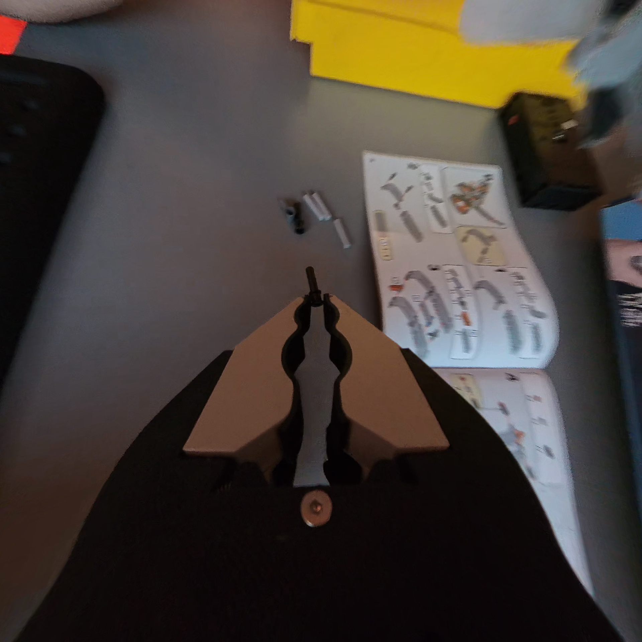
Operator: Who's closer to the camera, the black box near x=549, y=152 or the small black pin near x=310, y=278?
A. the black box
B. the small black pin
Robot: B. the small black pin
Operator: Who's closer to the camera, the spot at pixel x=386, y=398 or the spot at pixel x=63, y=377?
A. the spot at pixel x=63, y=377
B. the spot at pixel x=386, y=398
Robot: B. the spot at pixel x=386, y=398
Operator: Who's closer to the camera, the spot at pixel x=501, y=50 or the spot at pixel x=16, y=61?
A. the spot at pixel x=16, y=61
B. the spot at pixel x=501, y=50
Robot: A. the spot at pixel x=16, y=61
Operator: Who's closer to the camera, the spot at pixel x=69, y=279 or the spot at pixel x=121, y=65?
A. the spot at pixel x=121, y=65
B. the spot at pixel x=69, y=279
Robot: B. the spot at pixel x=69, y=279
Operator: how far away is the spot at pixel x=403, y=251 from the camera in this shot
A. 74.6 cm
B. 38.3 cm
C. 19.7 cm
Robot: C. 19.7 cm
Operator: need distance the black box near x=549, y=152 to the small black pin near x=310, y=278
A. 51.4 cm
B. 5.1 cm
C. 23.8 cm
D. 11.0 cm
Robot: C. 23.8 cm
